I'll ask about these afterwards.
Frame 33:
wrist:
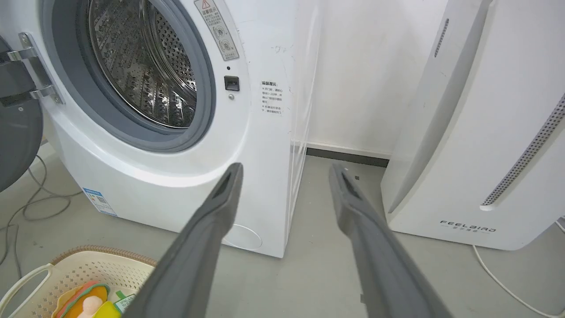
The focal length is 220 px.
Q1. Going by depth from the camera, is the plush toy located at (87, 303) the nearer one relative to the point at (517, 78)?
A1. No

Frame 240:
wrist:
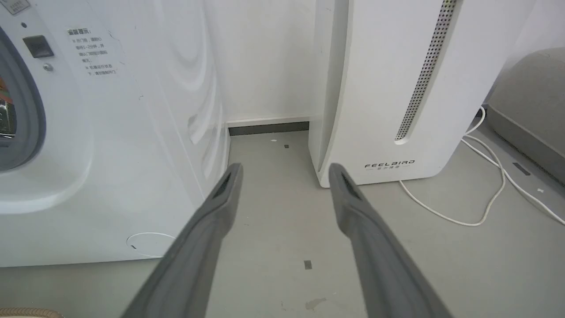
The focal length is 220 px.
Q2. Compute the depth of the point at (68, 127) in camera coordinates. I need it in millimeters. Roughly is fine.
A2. I'd estimate 284 millimetres.

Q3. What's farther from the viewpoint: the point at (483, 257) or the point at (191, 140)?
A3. It would be the point at (483, 257).

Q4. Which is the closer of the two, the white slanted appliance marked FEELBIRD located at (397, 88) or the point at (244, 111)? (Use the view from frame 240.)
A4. The white slanted appliance marked FEELBIRD located at (397, 88).

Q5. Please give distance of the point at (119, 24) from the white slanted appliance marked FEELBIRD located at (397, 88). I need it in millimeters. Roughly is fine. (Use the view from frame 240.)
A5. roughly 466 millimetres

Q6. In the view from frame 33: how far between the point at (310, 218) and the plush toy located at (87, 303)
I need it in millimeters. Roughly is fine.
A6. They're about 584 millimetres apart.

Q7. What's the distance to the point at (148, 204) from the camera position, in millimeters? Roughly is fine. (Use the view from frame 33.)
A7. Estimated at 572 millimetres.

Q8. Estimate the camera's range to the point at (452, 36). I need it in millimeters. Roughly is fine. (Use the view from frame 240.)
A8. About 389 millimetres from the camera.

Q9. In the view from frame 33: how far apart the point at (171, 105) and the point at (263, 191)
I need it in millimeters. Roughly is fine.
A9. They're about 396 millimetres apart.

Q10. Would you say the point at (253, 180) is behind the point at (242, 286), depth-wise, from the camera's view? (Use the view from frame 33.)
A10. No

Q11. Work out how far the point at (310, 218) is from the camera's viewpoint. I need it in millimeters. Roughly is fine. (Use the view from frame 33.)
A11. The point at (310, 218) sits about 724 millimetres away.

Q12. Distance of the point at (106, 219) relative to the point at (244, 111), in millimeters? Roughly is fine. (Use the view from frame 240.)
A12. 584 millimetres or so.

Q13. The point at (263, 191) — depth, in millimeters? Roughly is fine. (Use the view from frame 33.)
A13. 434 millimetres or so.

